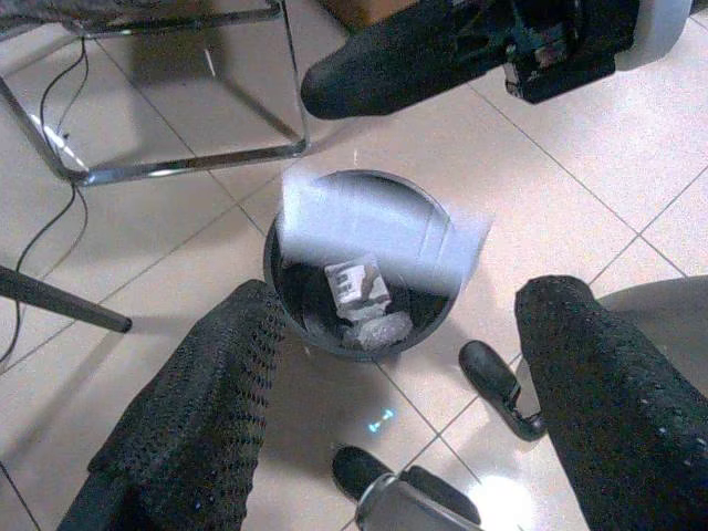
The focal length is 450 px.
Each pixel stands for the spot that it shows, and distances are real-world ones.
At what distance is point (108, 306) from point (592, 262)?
85.2cm

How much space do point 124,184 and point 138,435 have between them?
885 mm

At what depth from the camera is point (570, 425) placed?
79mm

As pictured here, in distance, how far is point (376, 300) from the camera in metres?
0.736

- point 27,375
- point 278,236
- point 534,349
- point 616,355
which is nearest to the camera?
point 616,355

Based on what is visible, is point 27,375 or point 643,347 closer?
point 643,347

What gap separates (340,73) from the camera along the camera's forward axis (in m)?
0.136

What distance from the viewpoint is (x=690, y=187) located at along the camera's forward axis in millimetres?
886

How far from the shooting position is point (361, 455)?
67.0 cm

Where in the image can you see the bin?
(278, 290)

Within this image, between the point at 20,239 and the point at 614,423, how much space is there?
0.956 meters

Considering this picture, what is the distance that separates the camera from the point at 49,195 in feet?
2.666

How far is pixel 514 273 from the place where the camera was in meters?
0.803

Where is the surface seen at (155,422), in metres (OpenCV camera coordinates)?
(-0.028, 0.021, 0.062)

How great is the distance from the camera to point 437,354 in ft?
2.444

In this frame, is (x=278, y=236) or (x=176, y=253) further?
(x=176, y=253)

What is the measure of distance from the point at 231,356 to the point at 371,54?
0.101m

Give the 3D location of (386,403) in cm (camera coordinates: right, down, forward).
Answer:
(4.5, 21.8, 71.7)
